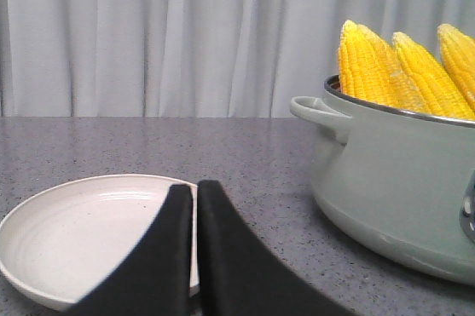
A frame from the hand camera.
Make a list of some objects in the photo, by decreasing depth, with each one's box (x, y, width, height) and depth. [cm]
yellow corn cob: [392, 32, 83, 88]; 42.6 cm
yellow corn cob: [358, 24, 72, 88]; 41.5 cm
yellow corn cob: [338, 20, 59, 86]; 40.2 cm
gray cooking pot: [290, 76, 185, 208]; 31.8 cm

